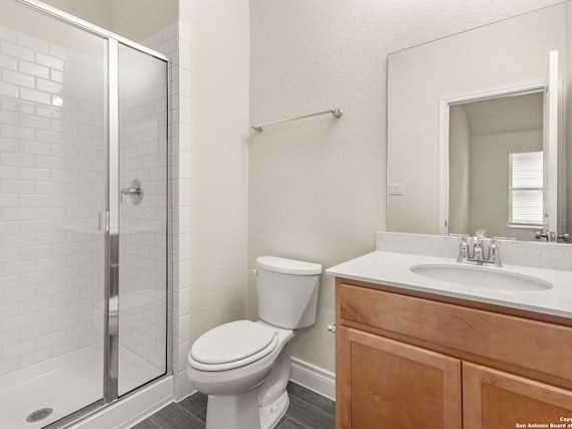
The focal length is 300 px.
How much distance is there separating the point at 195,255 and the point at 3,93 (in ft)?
4.67

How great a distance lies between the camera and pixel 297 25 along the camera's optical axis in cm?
184

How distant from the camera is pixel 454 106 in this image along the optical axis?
1.38m

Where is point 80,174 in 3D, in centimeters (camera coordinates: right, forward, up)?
(-131, 189, 26)

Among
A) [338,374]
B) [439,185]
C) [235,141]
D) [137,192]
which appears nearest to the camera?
[338,374]

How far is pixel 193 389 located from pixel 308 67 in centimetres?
202

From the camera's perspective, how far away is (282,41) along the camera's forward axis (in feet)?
6.28

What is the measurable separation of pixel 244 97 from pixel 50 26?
1.16 metres

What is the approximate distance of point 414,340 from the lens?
100 cm

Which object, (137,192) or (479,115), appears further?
(137,192)

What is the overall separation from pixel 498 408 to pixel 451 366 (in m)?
0.14

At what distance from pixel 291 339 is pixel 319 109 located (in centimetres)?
131

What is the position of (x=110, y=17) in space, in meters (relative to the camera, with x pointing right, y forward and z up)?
(-1.34, 2.27, 1.50)

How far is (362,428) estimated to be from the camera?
110 cm

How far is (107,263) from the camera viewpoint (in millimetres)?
1607

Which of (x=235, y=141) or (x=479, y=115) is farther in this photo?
(x=235, y=141)

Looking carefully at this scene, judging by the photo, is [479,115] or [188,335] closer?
[479,115]

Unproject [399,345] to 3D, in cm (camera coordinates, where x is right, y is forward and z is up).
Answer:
(38, 102, -44)

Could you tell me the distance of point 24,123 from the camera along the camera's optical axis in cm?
176

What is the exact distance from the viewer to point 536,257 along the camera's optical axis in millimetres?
1192

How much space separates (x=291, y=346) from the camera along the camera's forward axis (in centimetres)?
177

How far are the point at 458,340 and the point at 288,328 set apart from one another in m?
0.91

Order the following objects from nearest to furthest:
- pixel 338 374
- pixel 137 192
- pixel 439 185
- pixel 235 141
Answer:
1. pixel 338 374
2. pixel 439 185
3. pixel 137 192
4. pixel 235 141
